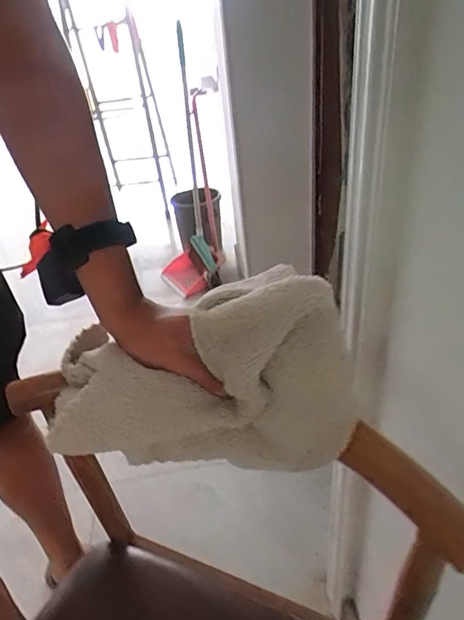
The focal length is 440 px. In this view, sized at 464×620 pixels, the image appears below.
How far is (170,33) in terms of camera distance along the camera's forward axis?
1657 mm

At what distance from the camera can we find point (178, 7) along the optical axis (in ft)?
4.896

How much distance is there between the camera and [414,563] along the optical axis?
0.310m

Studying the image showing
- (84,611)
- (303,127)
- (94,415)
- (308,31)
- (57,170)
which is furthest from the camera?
(303,127)

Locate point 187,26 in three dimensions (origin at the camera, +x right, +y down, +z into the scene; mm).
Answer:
(-153, -974, 1503)

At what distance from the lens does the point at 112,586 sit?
52.9 cm

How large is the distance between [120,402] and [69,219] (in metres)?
0.174

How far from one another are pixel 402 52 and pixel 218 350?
0.832ft

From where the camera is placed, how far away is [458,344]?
1.174ft

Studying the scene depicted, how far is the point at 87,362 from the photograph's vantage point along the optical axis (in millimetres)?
379

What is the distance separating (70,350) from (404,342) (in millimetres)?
318

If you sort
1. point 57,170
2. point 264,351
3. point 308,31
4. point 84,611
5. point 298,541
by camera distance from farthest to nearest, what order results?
point 308,31 → point 298,541 → point 84,611 → point 57,170 → point 264,351

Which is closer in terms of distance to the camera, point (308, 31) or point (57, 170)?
point (57, 170)

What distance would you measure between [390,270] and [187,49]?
147.3 centimetres

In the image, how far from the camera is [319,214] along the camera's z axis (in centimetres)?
132.8

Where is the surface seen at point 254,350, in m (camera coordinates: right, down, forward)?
(0.015, 0.027, 0.284)

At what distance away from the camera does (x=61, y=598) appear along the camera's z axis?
20.82 inches

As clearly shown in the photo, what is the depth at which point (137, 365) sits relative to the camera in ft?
1.123

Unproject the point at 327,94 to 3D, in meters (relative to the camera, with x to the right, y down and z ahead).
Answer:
(0.245, -0.552, 1.124)

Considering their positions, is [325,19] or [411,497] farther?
[325,19]

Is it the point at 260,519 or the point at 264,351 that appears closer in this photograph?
the point at 264,351

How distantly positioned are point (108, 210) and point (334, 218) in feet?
3.210

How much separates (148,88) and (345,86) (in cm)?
158.1
